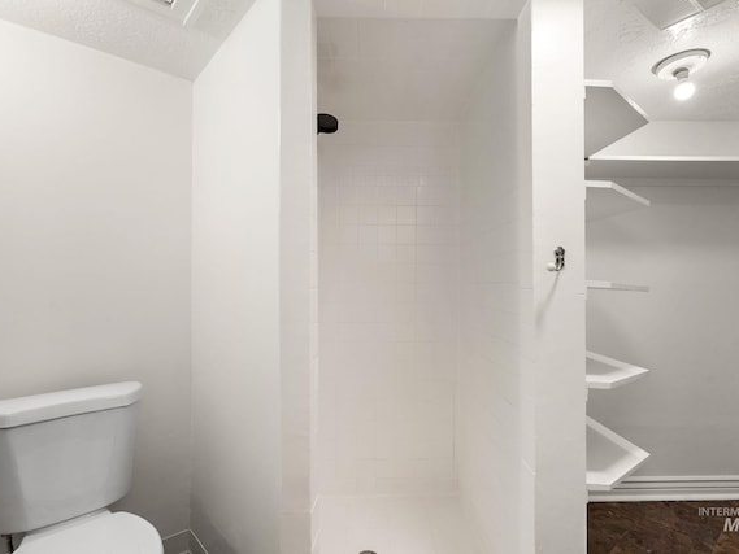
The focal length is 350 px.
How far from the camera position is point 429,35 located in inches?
49.8

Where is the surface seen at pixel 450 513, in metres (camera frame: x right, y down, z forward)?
(0.42, 1.24, 1.82)

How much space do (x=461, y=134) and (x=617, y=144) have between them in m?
0.94

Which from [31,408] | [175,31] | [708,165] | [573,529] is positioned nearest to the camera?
[573,529]

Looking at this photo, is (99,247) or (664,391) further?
(664,391)

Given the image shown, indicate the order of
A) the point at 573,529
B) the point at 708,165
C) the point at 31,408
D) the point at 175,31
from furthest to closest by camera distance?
the point at 708,165 → the point at 175,31 → the point at 31,408 → the point at 573,529

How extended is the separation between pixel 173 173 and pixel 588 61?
6.22 feet

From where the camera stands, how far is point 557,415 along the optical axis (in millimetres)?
952

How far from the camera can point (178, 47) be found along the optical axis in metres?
1.40

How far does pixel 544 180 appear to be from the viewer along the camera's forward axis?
96 centimetres

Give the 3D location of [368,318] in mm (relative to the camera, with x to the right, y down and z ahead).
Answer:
(-6, 244, 2038)

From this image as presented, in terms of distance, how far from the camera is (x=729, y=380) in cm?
203

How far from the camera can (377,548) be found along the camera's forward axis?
1566 mm

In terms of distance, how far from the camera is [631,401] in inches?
80.6

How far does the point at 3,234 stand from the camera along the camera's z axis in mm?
1240

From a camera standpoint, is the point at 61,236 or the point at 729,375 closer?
the point at 61,236

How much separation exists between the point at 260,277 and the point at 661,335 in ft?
7.56

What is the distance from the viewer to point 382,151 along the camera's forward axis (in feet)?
6.72

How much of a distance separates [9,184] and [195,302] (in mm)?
733

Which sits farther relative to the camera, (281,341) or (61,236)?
(61,236)

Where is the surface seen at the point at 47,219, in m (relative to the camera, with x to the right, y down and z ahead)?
(-1.19, -0.21, 1.32)

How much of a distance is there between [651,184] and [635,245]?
0.37m

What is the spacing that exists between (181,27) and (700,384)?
10.4 feet
